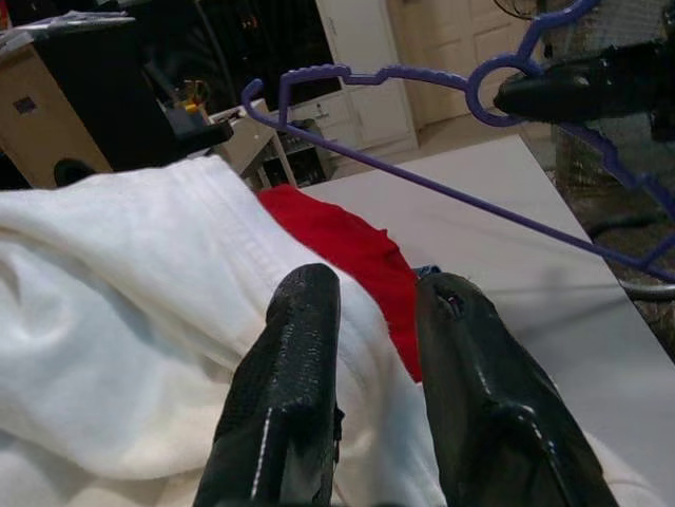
Which sits further from the lens, pixel (273,225) or pixel (467,283)?
[A] pixel (273,225)
[B] pixel (467,283)
A
Measure pixel (477,333) to pixel (273,225), straight line.
[A] 9.9 centimetres
[B] 16.0 centimetres
A
Distance from pixel (467,283) to pixel (597,358)?
[A] 3.2 centimetres
[B] 6.4 centimetres
[C] 13.0 centimetres
[D] 26.3 centimetres
D
For this image, determine the depth of pixel (79,64).
[A] 84.7 centimetres
[B] 163.0 centimetres
A
Depth check: which is nearer the camera, pixel (597,358) or pixel (304,322)?
[A] pixel (304,322)
[B] pixel (597,358)
A
